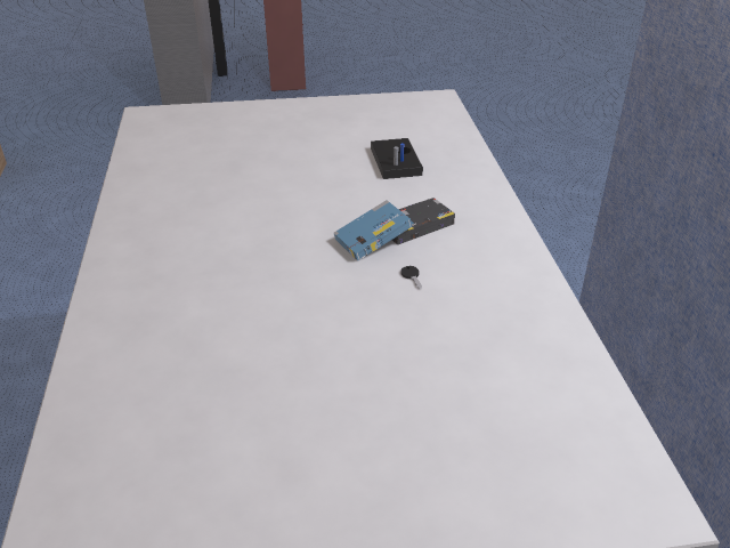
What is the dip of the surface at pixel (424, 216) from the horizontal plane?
0 degrees

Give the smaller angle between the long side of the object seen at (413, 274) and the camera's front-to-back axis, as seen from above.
18 degrees

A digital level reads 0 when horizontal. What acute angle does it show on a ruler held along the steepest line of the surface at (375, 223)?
15 degrees

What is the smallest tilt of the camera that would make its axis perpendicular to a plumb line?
37 degrees

